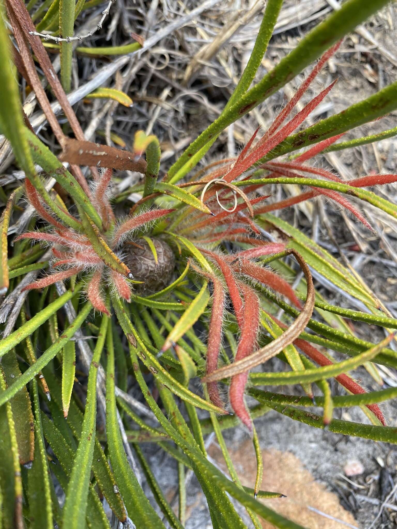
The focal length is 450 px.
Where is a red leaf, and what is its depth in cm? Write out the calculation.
Location: (243, 352)
Edges: (250, 433), (251, 289)
Size in the image = √((251 − 250)² + (433 − 289)²) = 144 px
Real size ≈ 6.5 cm
Distance from the camera = focal length × real size ÷ size in the image = 450 × 6.5 ÷ 144 = 20.3 cm
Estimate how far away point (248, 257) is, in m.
0.242
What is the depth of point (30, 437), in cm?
21.8
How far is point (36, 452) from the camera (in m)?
0.214
